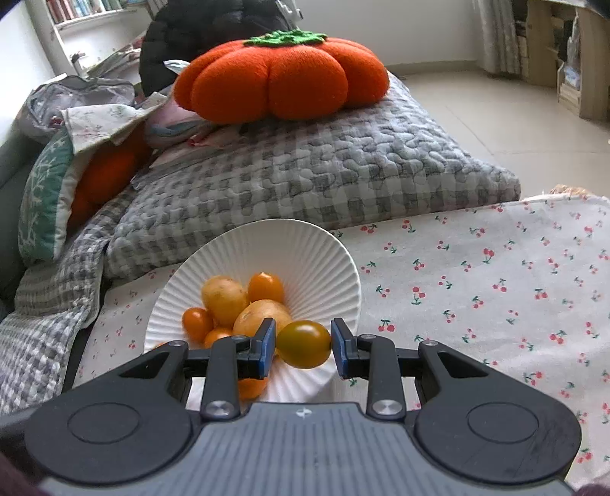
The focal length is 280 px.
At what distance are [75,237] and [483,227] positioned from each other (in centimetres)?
66.3

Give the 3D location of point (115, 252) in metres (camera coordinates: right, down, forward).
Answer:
(-0.289, -0.011, 0.369)

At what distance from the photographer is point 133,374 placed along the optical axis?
0.07 metres

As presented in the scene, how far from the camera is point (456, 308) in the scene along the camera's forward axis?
21.7 centimetres

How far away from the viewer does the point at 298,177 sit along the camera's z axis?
310mm

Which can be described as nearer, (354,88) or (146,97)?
(354,88)

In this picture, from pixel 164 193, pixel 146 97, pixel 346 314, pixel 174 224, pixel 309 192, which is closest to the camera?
pixel 346 314

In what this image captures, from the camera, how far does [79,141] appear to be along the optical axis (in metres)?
0.40

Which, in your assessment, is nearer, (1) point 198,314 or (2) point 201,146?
(1) point 198,314

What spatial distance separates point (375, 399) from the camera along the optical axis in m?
0.06

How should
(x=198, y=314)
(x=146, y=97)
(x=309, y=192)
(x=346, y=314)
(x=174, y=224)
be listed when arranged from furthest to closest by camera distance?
(x=146, y=97) → (x=174, y=224) → (x=309, y=192) → (x=198, y=314) → (x=346, y=314)

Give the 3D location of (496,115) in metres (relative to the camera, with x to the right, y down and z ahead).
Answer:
(1.002, -0.744, 1.070)

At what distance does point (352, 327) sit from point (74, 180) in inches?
22.96

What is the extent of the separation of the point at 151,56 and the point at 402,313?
1185mm

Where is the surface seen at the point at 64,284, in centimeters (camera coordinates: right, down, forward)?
(-42.5, 4.5, 37.1)

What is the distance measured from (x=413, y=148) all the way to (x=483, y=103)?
1.46 m

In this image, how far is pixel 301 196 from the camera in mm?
307

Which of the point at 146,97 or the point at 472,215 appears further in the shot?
the point at 146,97

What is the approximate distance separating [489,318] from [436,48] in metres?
2.28

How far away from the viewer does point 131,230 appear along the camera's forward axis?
0.36 m

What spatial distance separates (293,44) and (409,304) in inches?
15.66

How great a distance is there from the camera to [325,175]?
303 mm

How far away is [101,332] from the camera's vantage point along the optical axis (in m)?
0.34
